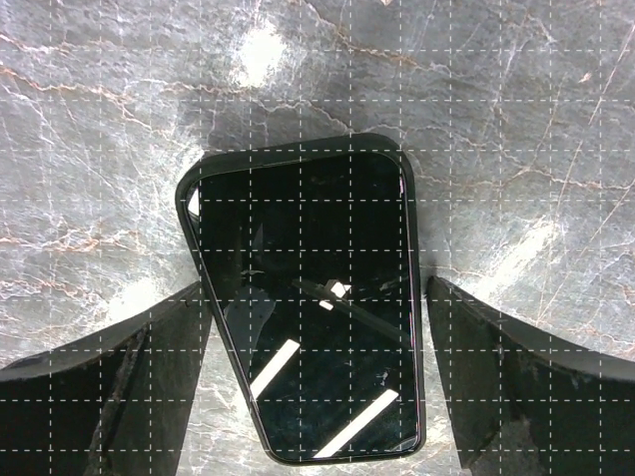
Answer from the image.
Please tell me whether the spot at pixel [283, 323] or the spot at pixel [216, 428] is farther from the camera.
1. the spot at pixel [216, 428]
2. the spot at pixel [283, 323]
1.
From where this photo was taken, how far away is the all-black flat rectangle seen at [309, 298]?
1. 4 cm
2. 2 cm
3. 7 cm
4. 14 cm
4.
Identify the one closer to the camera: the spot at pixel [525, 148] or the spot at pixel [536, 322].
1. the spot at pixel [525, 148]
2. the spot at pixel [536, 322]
1.
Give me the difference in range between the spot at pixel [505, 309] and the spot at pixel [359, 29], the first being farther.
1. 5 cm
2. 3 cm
1.
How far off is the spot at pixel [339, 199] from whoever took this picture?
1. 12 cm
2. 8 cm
1.
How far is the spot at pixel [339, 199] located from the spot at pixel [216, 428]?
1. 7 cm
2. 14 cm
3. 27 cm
2.
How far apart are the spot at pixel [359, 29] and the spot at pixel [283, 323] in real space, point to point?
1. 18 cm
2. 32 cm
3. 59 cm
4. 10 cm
4.
